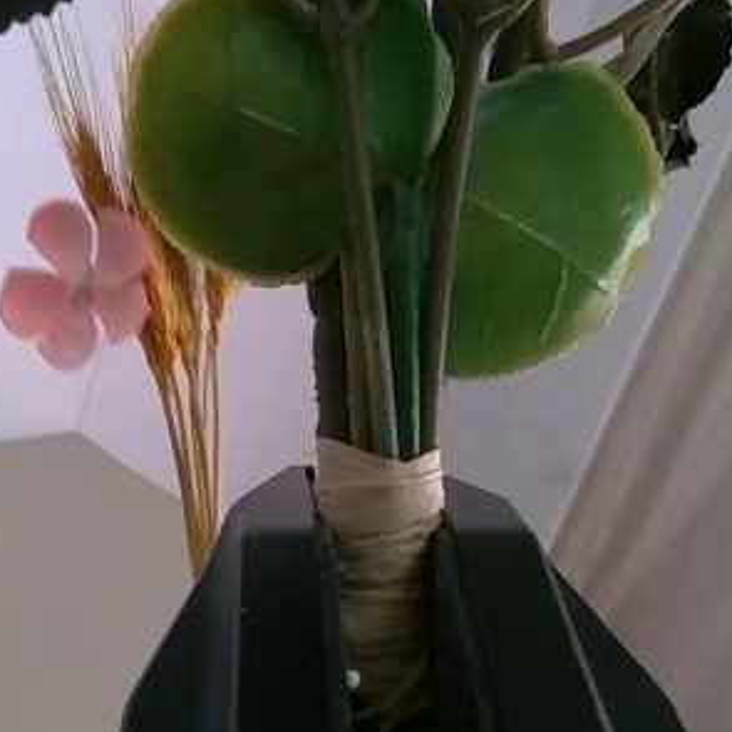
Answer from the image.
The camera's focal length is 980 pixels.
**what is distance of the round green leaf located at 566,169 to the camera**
8.4 cm

